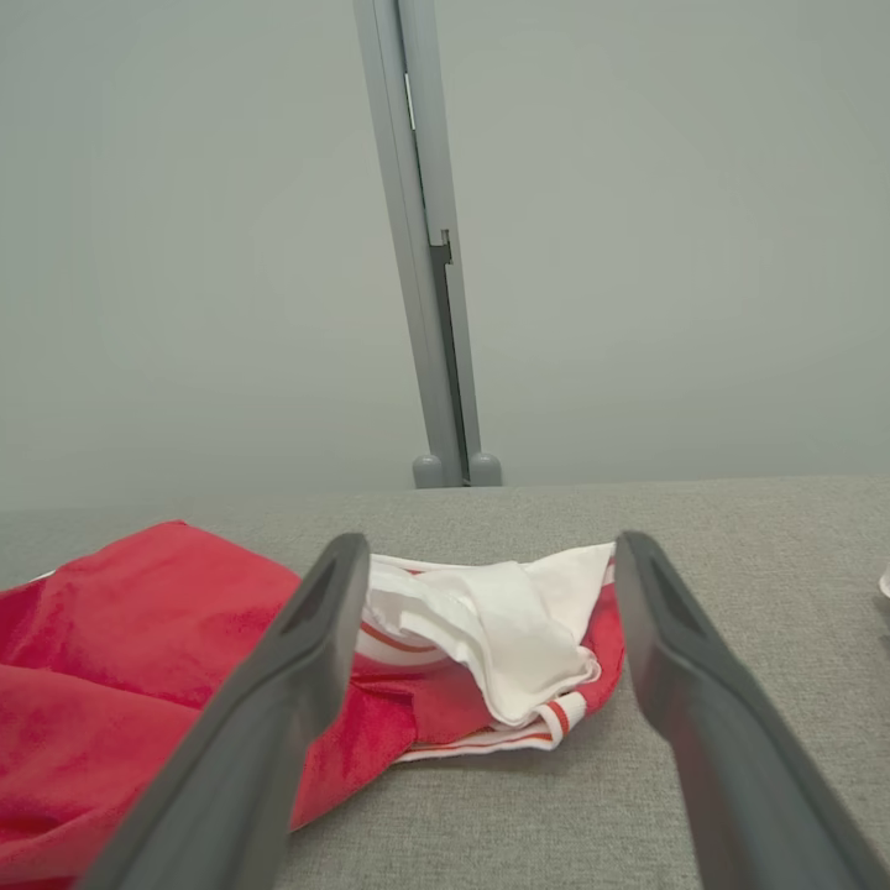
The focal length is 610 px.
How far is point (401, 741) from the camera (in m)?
0.229
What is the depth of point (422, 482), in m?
0.805
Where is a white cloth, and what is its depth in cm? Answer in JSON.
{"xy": [488, 616], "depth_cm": 23.4}
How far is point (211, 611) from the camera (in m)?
0.268
